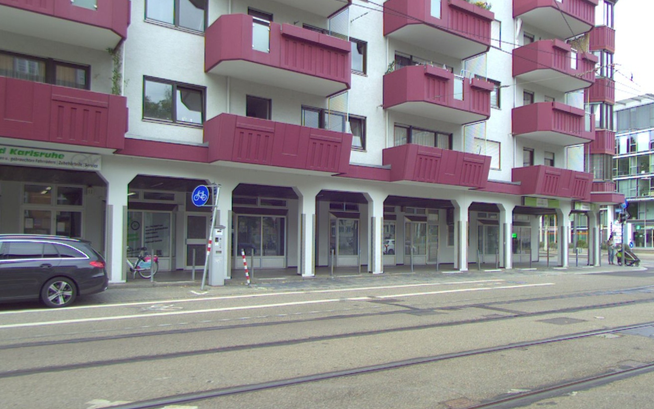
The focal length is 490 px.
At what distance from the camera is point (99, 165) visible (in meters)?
13.2

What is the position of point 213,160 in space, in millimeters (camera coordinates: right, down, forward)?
(-3483, -1294, 14832)

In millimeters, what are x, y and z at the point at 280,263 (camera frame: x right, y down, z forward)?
(-1976, 2396, 20623)

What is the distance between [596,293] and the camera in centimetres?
1287

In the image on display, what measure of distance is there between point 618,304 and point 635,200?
76.4 meters

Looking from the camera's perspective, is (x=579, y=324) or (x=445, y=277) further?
(x=445, y=277)

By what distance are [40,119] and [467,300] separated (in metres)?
10.6

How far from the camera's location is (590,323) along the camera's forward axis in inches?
326

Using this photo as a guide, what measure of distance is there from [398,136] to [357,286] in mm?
8272

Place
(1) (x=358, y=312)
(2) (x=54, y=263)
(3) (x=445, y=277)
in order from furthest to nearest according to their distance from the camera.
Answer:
(3) (x=445, y=277) → (2) (x=54, y=263) → (1) (x=358, y=312)

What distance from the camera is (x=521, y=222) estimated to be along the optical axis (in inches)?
1215

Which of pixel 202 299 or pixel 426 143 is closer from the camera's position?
pixel 202 299

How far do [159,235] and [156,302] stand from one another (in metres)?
7.90

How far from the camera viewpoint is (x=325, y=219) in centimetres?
2246

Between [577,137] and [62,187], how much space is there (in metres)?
24.2

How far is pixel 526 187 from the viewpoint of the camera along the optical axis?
23152 mm

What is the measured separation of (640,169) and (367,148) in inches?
2747

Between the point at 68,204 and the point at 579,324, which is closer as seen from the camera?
the point at 579,324

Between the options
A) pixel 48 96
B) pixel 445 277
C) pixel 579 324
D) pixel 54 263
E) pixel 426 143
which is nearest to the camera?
pixel 579 324

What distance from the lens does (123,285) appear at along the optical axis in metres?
12.8

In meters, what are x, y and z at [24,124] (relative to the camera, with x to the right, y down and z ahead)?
(-6.98, -1.77, 11.00)

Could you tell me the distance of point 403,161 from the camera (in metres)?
18.1

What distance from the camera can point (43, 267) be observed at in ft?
32.3
